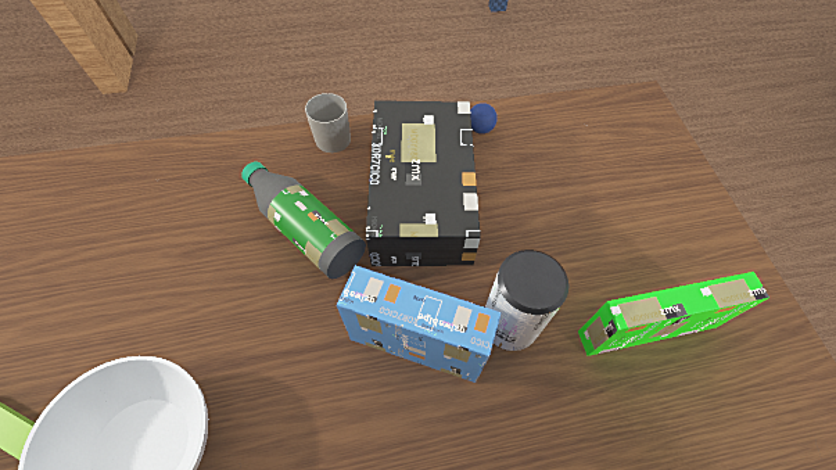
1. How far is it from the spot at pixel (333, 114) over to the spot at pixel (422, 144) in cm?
16.6
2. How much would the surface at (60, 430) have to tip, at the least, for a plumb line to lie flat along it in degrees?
31
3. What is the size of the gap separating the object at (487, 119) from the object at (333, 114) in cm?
16.8
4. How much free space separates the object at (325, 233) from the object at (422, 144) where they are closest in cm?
0.5
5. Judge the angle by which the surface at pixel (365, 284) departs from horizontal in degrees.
0
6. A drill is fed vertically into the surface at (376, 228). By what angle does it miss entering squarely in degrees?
1
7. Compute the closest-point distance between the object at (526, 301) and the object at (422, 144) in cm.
5.0
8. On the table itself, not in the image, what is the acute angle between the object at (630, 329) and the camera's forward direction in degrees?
78
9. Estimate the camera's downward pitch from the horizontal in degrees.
60
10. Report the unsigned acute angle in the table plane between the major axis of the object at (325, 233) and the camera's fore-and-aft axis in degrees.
46
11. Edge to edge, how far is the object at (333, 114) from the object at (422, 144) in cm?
3.8
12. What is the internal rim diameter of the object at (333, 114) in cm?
5.1
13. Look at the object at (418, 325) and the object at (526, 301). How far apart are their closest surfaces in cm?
0.7
